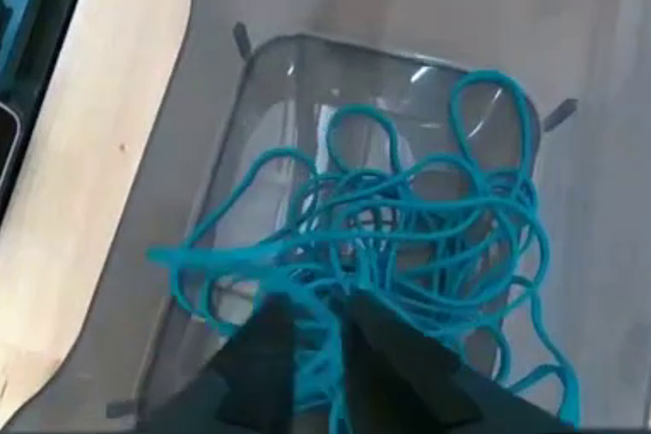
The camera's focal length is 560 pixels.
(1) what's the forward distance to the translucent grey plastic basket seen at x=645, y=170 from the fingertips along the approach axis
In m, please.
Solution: 0.107 m
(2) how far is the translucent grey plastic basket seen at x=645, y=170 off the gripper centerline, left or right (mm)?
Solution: Right: 131 mm
